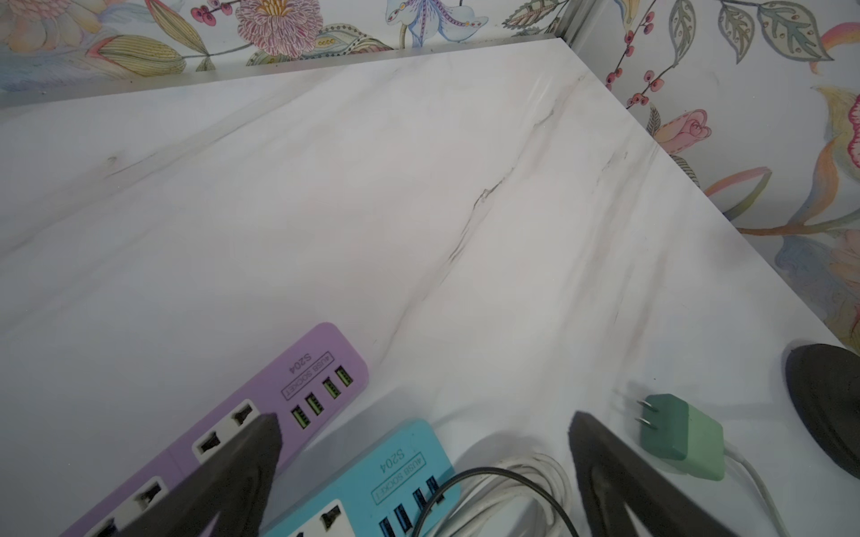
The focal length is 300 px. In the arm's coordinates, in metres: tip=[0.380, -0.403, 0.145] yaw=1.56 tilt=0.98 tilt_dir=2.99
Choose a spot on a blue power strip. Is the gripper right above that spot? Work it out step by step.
Blue power strip: at (386, 475)
Spot straight below the gripper: (392, 434)
Offset right in the picture: about -0.002 m
Offset up in the picture: about -0.019 m
Picture right, in the arm's axes = (cos(yaw), sin(yaw)) = (cos(1.56), sin(1.56)) = (0.011, 1.000)
Picture up, in the arm's axes = (-sin(yaw), cos(yaw)) = (-1.000, 0.011)
Move = offset right * picture right + offset up * picture up = -0.002 * (0.011, 1.000) + (-0.019) * (-1.000, 0.011) = (0.019, -0.002) m
Target = tip + move = (0.380, -0.403) + (0.019, -0.002) = (0.399, -0.405) m
Length of the move = sqrt(0.019^2 + (-0.002)^2) = 0.019 m
Lined up (within 0.02 m)? 0.019 < 0.02, so yes
